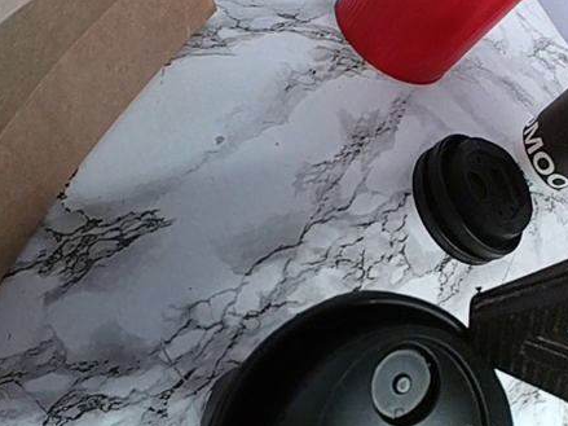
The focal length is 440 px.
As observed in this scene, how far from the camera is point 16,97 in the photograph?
0.433 ft

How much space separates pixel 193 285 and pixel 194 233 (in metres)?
0.027

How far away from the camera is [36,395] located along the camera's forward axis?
16.3 centimetres

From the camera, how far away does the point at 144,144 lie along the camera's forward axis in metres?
0.225

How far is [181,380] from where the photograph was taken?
0.617ft

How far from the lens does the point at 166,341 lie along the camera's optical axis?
193mm

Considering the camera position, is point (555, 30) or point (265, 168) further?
point (555, 30)

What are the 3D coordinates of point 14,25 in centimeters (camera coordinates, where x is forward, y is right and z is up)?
(9.9, -7.4, 5.4)

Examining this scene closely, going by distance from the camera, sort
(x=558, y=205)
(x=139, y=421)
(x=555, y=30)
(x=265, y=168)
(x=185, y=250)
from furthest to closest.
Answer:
(x=555, y=30) → (x=558, y=205) → (x=265, y=168) → (x=185, y=250) → (x=139, y=421)

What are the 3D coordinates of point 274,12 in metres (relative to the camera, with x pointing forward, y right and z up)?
(0.295, -0.007, 0.146)

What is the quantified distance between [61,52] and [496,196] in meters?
0.255

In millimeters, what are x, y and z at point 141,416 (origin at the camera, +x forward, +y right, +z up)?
(176, -65, -91)

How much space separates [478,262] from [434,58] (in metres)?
0.146

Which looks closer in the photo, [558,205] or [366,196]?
[366,196]

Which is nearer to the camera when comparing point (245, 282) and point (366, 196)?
point (245, 282)

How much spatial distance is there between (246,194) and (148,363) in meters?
0.101

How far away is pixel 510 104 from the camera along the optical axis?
36.0 cm

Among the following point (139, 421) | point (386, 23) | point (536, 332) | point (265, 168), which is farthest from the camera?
point (386, 23)

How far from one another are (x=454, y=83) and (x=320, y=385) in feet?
1.051

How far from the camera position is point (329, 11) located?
12.45 inches

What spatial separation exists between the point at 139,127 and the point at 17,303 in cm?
11.1

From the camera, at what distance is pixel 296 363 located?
9.2cm

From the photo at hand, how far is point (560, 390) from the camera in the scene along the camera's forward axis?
9.7 cm
